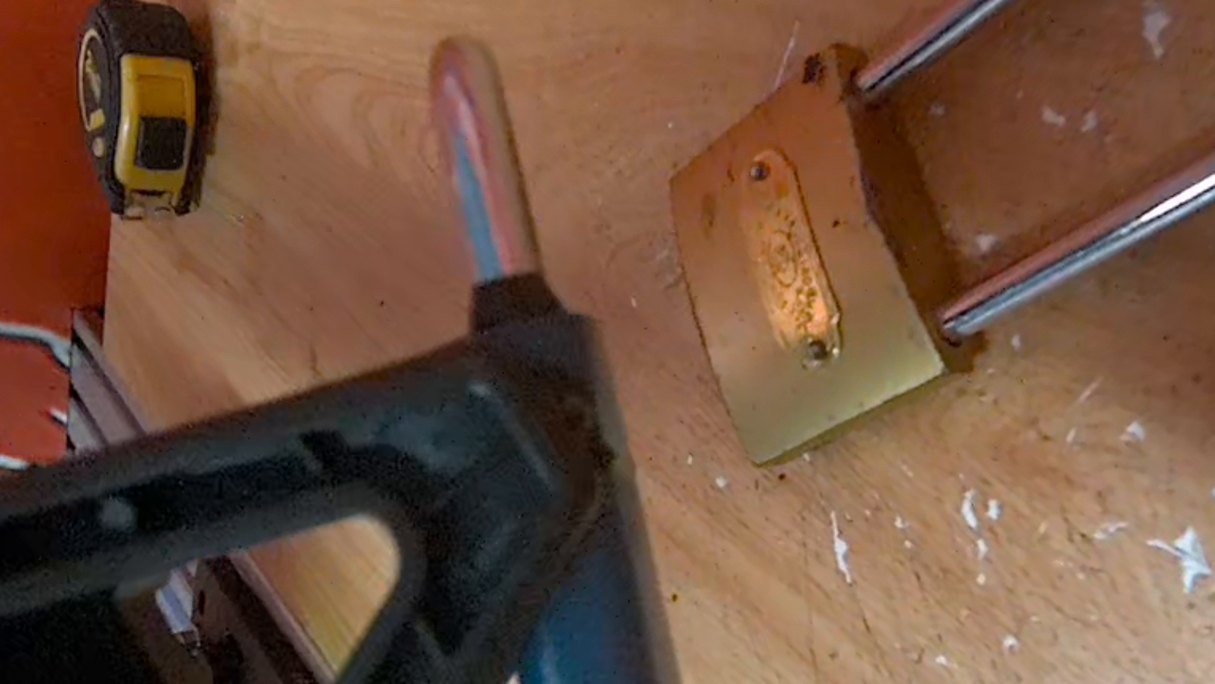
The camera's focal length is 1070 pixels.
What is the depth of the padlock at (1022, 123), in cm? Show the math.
Real size: about 4.6 cm
Edge pixels: (949, 4), (1105, 259)
Size in the image = sqrt((1105 - 949)^2 + (259 - 4)^2) = 299 px
Depth = focal length * real size / size in the image = 1070 * 4.6 / 299 = 16.5 cm
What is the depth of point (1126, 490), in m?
0.161
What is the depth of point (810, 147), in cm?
18.2
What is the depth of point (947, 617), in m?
0.184
